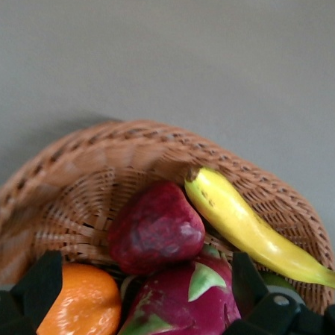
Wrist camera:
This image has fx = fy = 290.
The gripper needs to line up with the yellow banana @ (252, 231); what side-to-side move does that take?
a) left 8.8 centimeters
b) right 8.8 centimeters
b
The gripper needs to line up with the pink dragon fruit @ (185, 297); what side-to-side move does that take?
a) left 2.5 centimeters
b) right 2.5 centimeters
b
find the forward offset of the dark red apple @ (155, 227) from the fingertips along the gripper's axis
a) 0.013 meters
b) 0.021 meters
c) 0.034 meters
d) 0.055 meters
d
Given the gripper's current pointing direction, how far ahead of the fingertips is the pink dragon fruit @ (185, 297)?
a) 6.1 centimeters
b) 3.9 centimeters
b
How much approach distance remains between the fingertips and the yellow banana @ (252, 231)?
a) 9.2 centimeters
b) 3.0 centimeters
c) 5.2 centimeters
a
